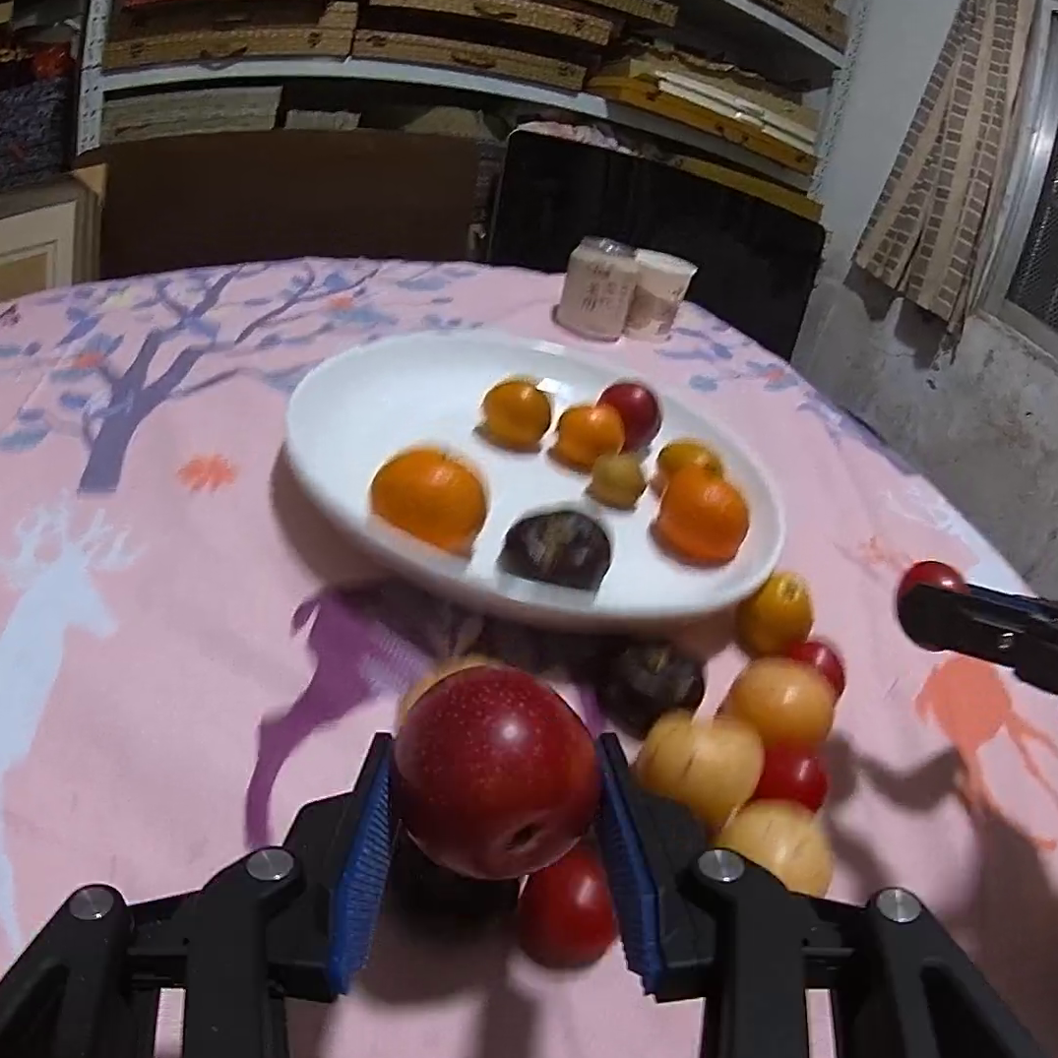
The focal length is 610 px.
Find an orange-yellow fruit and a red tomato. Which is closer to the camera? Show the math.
Orange-yellow fruit: pixel (428, 493), depth ≈ 22.1 cm
Red tomato: pixel (564, 906), depth ≈ 14.0 cm
Compare the depths: 14.0 < 22.1
Closer: red tomato
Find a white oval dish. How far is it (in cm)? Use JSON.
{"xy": [379, 400], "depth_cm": 33.0}
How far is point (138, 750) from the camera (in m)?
0.168
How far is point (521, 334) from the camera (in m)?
0.492
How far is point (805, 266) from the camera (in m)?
1.402
